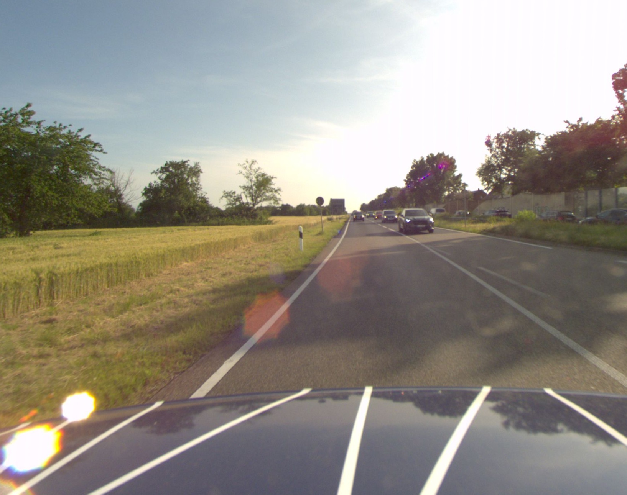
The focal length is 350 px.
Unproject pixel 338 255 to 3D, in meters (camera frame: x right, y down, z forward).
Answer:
(1.04, 0.28, 13.30)

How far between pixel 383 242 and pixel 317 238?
475cm

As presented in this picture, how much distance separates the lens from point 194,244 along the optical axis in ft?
52.4

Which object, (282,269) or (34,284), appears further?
(282,269)

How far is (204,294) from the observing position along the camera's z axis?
7917 millimetres

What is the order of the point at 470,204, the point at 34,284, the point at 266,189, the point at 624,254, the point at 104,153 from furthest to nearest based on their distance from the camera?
the point at 470,204, the point at 266,189, the point at 104,153, the point at 624,254, the point at 34,284

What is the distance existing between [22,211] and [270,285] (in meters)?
29.5

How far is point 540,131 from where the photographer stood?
52697mm

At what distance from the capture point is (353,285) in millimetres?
7865

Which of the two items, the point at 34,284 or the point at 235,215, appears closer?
the point at 34,284

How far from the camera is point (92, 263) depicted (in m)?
10.5

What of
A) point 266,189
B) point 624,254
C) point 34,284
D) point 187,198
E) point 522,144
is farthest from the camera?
point 522,144

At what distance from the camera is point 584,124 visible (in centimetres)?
3596

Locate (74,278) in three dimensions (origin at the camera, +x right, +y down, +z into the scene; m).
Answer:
(-5.00, 0.60, 8.58)

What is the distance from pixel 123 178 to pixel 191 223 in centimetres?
949

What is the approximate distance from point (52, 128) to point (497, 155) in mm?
57901

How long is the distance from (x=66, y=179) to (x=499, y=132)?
2330 inches

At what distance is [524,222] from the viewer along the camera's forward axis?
1679 centimetres

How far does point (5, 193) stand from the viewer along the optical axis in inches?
946

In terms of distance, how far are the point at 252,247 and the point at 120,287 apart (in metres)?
9.48

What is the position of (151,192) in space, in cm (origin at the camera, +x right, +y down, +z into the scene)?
(-1788, -644, 4290)

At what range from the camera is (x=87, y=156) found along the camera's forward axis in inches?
1042

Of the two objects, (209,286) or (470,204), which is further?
(470,204)
